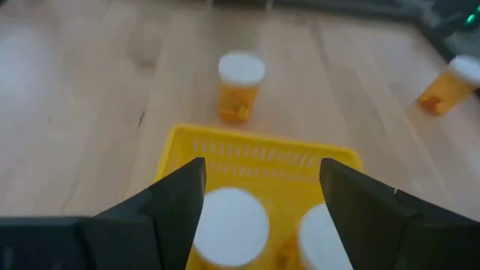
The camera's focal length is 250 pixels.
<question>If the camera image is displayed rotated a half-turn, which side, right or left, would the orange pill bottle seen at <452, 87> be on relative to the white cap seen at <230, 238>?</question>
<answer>left</answer>
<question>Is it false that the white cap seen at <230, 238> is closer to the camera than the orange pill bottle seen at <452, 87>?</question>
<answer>no</answer>
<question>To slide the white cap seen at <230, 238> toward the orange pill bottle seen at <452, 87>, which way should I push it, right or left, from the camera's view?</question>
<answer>right</answer>
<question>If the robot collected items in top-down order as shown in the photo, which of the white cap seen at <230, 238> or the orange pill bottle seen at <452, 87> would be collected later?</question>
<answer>the white cap</answer>
